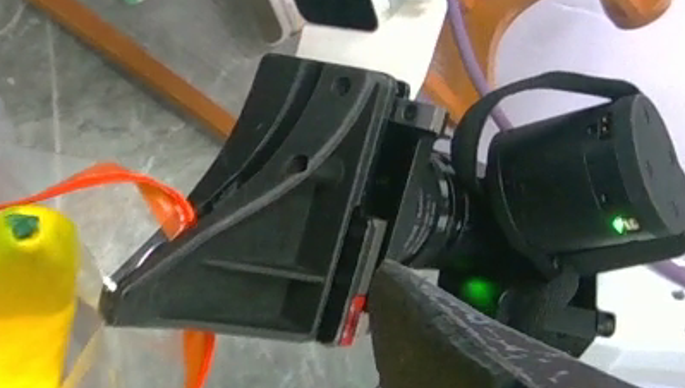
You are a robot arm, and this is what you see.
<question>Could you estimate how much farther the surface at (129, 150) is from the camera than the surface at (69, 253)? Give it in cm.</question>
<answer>approximately 34.9 centimetres</answer>
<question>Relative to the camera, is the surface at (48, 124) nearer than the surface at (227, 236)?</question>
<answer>no</answer>
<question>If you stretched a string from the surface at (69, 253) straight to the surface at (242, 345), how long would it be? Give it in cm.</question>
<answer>approximately 40.1 centimetres</answer>
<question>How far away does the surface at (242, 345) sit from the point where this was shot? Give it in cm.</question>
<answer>approximately 58.2 centimetres</answer>
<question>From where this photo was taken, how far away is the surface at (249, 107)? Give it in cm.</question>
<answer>approximately 27.9 centimetres</answer>
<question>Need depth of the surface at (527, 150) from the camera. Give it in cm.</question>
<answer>approximately 31.6 centimetres</answer>
